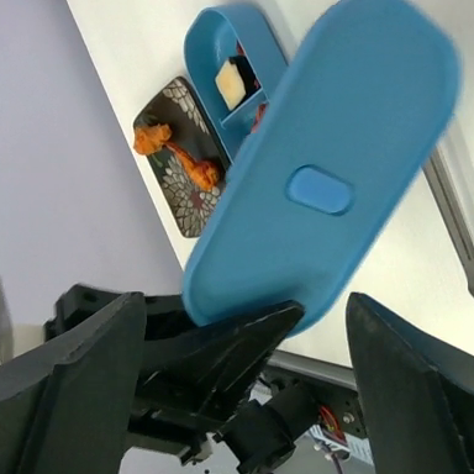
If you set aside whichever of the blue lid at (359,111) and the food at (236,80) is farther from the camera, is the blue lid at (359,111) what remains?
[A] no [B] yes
B
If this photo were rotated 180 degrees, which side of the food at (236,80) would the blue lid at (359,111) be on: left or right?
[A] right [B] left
B
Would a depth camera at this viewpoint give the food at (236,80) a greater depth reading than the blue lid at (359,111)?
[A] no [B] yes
B
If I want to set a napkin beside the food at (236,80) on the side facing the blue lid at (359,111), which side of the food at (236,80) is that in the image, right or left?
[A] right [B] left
A
